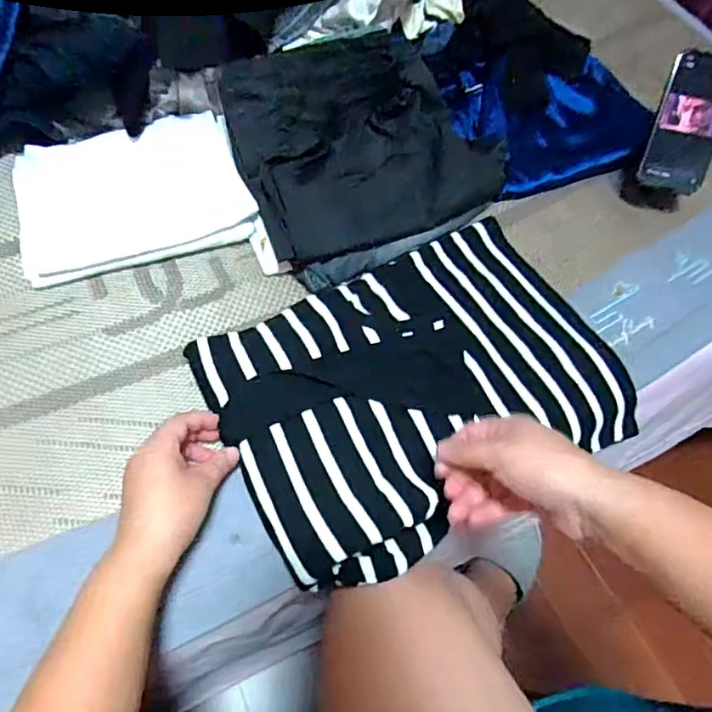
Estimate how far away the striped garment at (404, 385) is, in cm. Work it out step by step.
Endpoints: (247, 492), (586, 321)
True size ≈ 37.0 cm
Size in the image = √((586 - 247)² + (492 - 321)²) = 380 px
Focal length ≈ 570 px
Distance from the camera = focal length · true size / size in the image = 570 · 37.0 / 380 = 55.5 cm
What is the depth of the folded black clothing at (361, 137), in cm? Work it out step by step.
Endpoints: (259, 214), (500, 151)
True size ≈ 29.0 cm
Size in the image = √((500 - 259)² + (214 - 151)²) = 249 px
Distance from the camera = focal length · true size / size in the image = 570 · 29.0 / 249 = 66.4 cm
